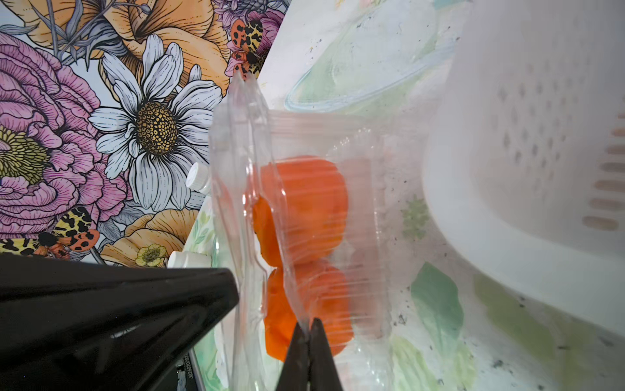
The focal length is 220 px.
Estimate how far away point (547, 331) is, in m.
0.12
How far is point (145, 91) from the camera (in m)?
0.44
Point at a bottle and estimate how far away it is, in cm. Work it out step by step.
Pixel: (198, 178)
Edge pixels: (196, 190), (205, 164)
Apparent span = sqrt((205 - 196)^2 + (190 - 164)^2) = 28 px
Real span ≈ 4.1 cm
Depth = focal length * real span / apparent span = 220 * 4.1 / 28 = 32.2 cm
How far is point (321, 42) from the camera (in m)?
0.35
